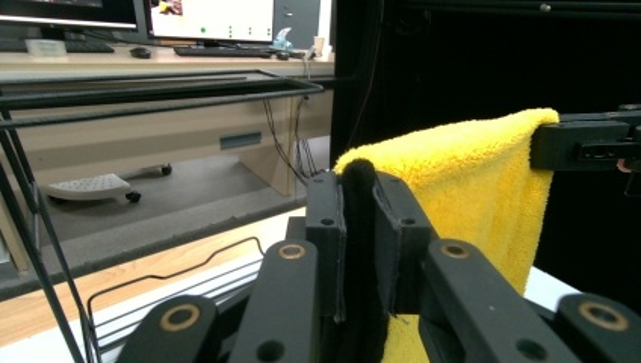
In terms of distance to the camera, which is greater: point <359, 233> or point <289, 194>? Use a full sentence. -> In terms of distance to the camera, between point <359, 233> and point <289, 194> the larger belongs to point <289, 194>.
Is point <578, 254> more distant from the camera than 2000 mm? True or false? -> false
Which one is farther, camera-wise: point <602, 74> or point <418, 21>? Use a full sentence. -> Comparing point <602, 74> with point <418, 21>, the object at greater depth is point <418, 21>.
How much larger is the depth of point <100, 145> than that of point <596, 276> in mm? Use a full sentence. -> Subtracting the depth of point <596, 276> from that of point <100, 145> gives 237 mm.
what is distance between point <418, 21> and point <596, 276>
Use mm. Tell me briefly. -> The 3D distance between point <418, 21> and point <596, 276> comes to 1097 mm.
